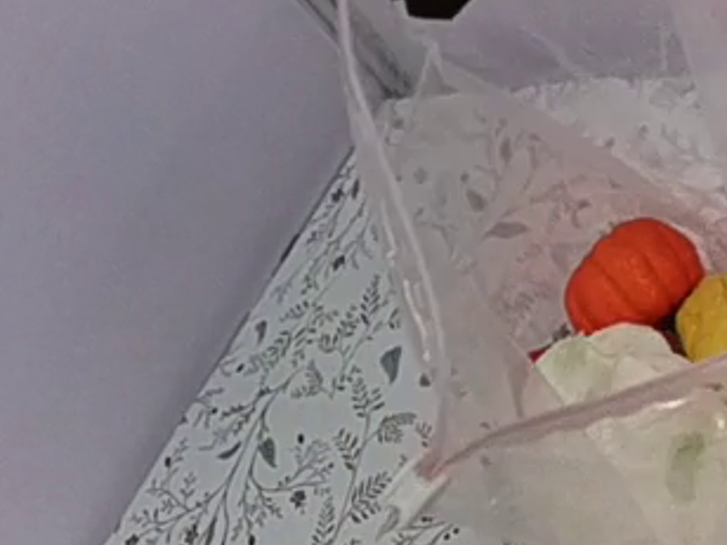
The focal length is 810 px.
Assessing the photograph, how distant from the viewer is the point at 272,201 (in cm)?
77.4

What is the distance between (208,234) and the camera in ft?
2.388

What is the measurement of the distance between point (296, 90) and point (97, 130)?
21.6 centimetres

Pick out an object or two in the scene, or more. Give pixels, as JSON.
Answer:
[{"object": "zip-top bag", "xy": [489, 182]}]

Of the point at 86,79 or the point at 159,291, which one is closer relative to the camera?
the point at 86,79

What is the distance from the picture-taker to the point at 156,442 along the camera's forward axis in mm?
703

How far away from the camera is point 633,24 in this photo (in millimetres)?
615

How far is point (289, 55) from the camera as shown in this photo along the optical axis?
0.775 metres

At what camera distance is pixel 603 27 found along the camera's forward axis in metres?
0.636

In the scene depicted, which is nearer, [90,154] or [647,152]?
[647,152]

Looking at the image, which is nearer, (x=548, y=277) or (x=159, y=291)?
(x=548, y=277)

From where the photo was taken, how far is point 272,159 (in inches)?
30.36

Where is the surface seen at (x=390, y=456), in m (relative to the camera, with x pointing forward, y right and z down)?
(0.523, 0.019, 0.121)

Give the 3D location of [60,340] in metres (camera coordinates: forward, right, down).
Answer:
(0.638, -0.253, 0.057)

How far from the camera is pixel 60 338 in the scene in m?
0.637

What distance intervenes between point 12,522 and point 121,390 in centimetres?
15.1

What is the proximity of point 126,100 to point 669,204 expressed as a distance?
1.466 feet

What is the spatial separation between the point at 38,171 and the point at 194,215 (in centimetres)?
15.4
